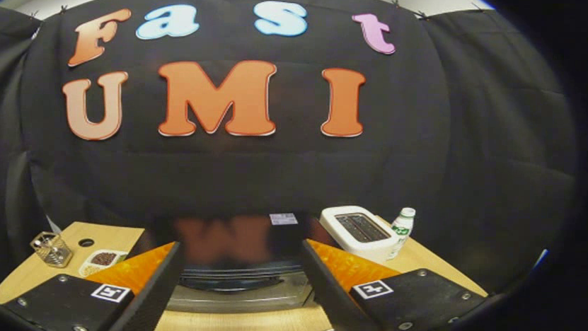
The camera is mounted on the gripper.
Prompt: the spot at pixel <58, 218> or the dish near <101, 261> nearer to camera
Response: The dish near <101, 261>.

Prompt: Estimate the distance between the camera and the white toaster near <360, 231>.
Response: 19.7 inches.

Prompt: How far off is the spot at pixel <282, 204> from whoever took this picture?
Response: 31.7 inches.

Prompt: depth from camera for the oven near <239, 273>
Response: 11.3 inches.

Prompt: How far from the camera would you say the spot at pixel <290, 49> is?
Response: 25.0 inches.

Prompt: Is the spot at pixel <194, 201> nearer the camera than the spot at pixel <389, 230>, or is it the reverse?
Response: The spot at pixel <389, 230>.

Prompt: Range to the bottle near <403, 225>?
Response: 21.0 inches.

